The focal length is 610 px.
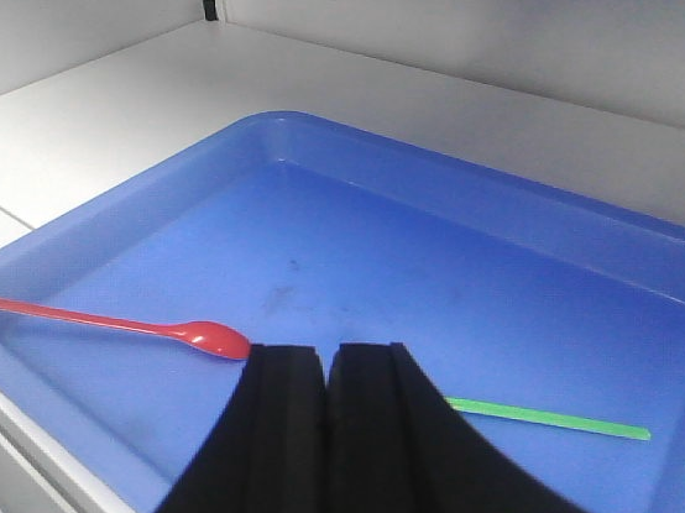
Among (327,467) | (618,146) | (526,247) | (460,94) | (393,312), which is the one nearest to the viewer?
(327,467)

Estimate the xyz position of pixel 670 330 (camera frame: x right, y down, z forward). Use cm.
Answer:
(15.5, 3.5, 29.8)

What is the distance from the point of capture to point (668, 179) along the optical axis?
16.19 inches

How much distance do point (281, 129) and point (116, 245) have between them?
14.4 centimetres

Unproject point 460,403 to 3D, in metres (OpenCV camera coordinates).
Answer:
(0.050, 0.062, 0.263)

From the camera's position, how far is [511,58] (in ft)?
1.715

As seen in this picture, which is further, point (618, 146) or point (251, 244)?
point (618, 146)

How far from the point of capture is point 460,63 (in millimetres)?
553

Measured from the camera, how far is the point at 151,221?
357mm

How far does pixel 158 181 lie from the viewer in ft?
1.182

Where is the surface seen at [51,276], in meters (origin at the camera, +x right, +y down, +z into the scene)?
(-0.151, 0.010, 0.316)

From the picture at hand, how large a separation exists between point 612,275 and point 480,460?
0.899 ft

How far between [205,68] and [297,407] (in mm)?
563

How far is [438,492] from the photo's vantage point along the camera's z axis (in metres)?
0.077

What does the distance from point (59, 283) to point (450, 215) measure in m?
0.224

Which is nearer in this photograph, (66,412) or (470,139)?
(66,412)

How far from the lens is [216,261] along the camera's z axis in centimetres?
34.5

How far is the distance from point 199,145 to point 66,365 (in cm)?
16.5

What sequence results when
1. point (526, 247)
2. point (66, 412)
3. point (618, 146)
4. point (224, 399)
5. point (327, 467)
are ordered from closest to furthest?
point (327, 467) < point (66, 412) < point (224, 399) < point (526, 247) < point (618, 146)

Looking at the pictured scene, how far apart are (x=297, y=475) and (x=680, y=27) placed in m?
0.473

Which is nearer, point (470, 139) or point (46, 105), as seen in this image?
point (470, 139)

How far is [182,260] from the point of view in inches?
13.63

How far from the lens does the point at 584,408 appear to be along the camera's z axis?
0.263 meters
